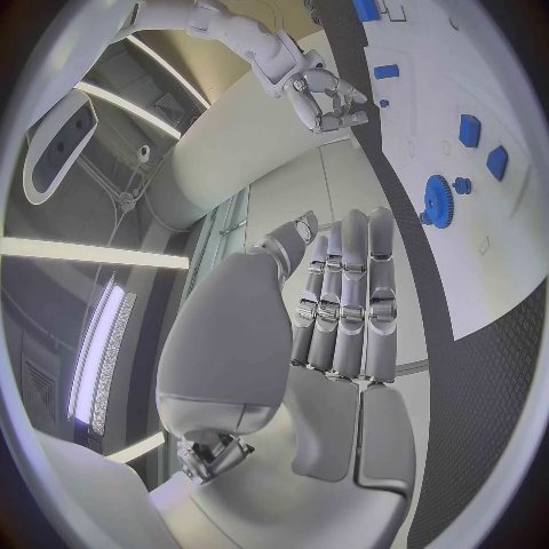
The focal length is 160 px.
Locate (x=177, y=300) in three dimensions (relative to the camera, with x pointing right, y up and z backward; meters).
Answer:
(-0.933, -0.186, -1.274)

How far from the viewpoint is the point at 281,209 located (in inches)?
50.33

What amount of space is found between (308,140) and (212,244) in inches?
48.26

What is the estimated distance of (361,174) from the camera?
1.05 metres

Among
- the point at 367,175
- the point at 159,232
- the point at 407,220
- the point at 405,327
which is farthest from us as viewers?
the point at 159,232

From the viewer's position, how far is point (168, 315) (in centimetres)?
127.7

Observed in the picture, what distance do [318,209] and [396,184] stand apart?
33.92 inches

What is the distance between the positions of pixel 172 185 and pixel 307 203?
1.23 m

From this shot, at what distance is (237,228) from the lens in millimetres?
1645

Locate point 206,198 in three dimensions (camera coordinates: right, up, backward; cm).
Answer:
(-65.8, 57.1, -128.7)

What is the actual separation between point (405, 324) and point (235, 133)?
1431mm

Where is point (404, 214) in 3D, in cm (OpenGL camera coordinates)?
(30.7, 11.8, -29.2)

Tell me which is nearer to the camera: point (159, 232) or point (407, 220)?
point (407, 220)

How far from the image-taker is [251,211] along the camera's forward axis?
144.0cm

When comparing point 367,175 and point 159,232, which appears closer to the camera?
point 367,175

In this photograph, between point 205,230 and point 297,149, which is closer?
point 297,149

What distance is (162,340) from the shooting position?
1208 millimetres

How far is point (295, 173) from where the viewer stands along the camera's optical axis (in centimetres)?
135.0

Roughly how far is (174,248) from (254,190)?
3.302ft

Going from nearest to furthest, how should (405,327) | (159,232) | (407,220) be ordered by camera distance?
(407,220), (405,327), (159,232)

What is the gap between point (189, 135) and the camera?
972 millimetres

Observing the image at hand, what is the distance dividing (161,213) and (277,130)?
1304 millimetres

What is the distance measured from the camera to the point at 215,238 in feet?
5.31
